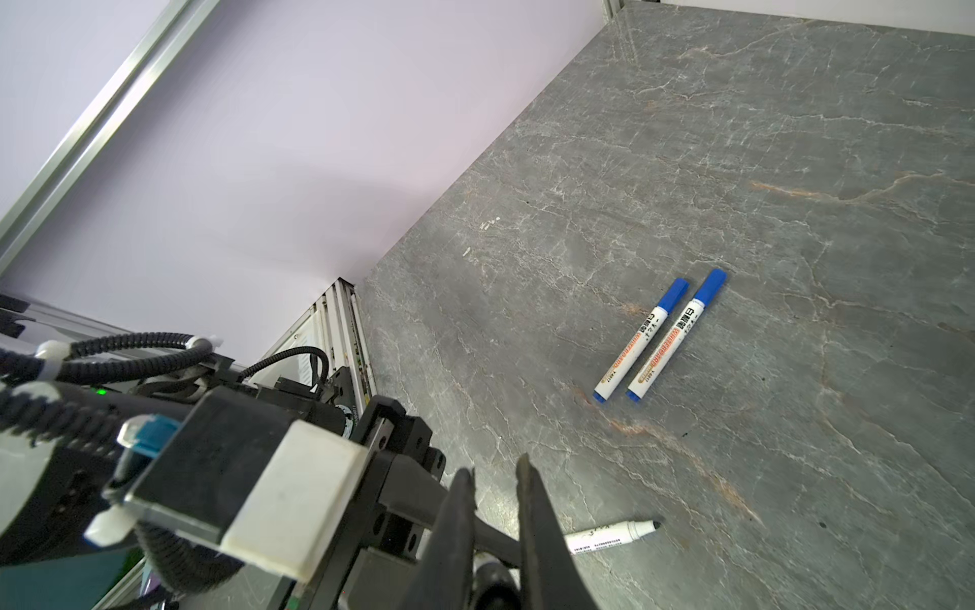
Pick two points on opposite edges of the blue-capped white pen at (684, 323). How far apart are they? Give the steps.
Actual span ≈ 14.0 cm
Edge pixels: (630, 398), (722, 271)
Apparent span = √((722 − 630)² + (398 − 271)²) = 157 px
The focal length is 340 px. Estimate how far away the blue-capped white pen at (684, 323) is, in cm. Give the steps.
Depth = focal length × actual span ÷ apparent span = 340 × 14.0 ÷ 157 = 30.3 cm
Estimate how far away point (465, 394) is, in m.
0.426
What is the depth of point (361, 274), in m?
0.724
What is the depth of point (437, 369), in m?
0.470
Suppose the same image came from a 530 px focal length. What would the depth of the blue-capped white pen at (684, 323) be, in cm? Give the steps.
Depth = focal length × actual span ÷ apparent span = 530 × 14.0 ÷ 157 = 47.3 cm
